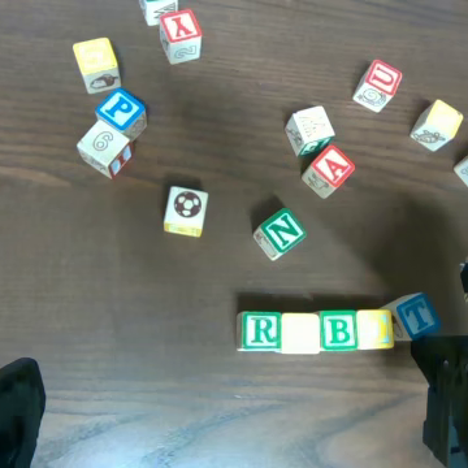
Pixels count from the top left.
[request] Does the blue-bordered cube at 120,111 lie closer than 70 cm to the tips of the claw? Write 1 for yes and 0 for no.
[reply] 1
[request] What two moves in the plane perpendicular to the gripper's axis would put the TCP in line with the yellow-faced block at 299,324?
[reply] 4 cm right, then 13 cm down
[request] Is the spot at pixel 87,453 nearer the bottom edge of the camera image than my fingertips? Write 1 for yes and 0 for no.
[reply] 1
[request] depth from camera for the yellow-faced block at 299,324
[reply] 32 cm
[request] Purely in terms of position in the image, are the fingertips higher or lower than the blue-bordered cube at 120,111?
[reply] lower
